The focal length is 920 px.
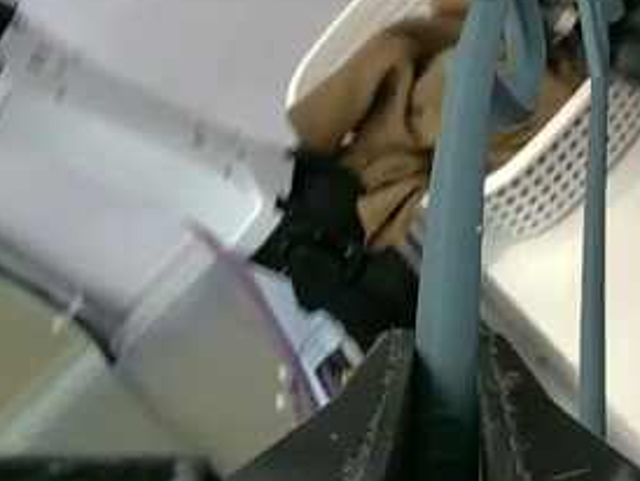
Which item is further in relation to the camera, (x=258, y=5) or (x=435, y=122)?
(x=258, y=5)

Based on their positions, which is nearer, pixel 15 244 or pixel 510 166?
pixel 510 166

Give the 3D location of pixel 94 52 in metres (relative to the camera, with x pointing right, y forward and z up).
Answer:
(-0.212, 0.893, 0.174)

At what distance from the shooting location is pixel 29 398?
1.071 meters

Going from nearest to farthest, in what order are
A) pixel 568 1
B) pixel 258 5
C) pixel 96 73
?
pixel 568 1
pixel 96 73
pixel 258 5

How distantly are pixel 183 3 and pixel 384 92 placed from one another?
1.061ft

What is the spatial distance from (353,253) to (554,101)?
17.2 cm

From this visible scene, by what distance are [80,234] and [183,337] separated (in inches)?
6.08

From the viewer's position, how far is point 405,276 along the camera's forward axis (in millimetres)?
662

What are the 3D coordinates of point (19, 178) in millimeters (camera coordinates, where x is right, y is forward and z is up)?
(-286, 925, 57)

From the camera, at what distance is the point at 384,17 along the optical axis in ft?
3.017

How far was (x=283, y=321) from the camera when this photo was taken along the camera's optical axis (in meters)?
0.823

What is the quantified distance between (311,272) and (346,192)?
60 millimetres

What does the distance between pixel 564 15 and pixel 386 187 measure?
0.249 metres

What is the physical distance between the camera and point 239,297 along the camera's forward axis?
90.2 centimetres

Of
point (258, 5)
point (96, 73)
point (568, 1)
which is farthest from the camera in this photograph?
point (258, 5)

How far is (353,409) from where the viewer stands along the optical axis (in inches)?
4.40

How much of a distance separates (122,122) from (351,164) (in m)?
0.182

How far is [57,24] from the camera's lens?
2.865 ft

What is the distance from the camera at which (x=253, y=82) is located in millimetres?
960

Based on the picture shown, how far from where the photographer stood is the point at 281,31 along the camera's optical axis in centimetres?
94.3

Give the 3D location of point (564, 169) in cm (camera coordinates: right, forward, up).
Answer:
(16.7, 61.4, 4.5)

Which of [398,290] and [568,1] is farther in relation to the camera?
[398,290]
